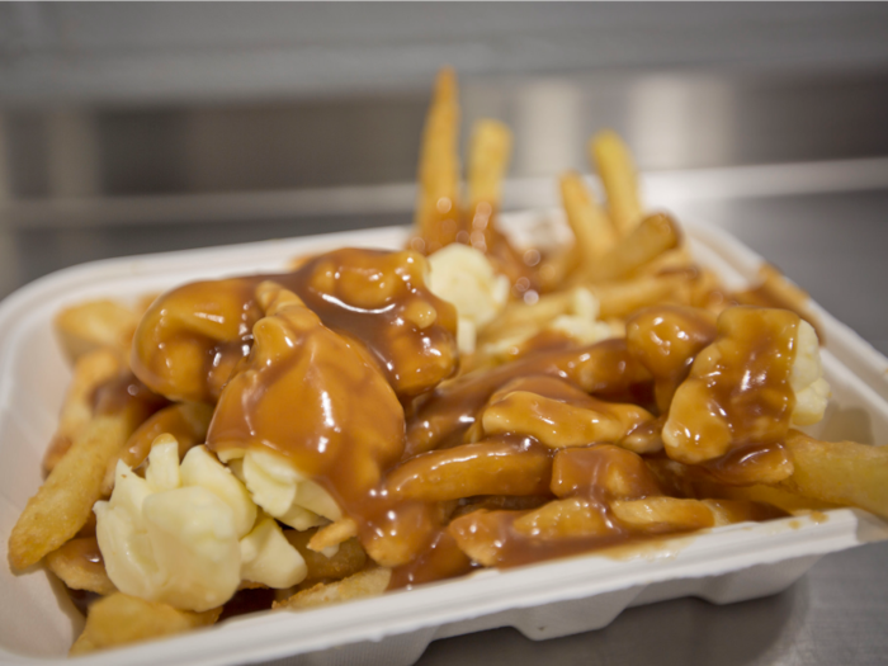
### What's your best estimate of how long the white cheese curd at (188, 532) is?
approx. 1.5 inches

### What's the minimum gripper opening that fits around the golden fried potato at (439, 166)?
approx. 0.4 inches

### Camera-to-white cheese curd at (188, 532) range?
approx. 6.6 inches

